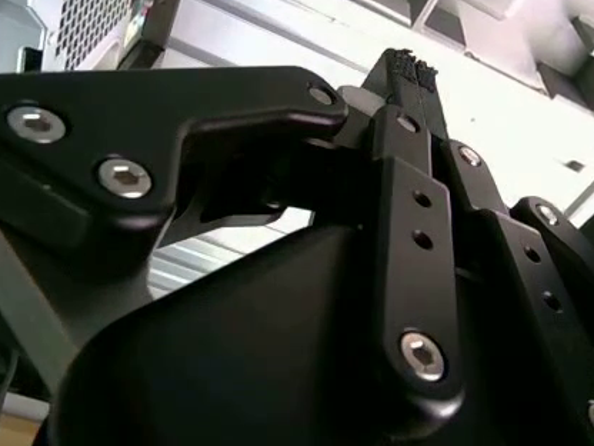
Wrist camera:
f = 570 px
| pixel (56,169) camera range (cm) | 7 |
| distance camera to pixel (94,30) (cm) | 25 |
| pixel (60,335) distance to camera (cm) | 7 |
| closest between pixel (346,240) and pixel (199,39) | pixel (346,240) |
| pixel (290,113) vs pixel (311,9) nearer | pixel (290,113) |
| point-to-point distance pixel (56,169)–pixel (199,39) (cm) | 31 |
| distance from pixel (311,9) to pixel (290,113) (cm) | 25 |
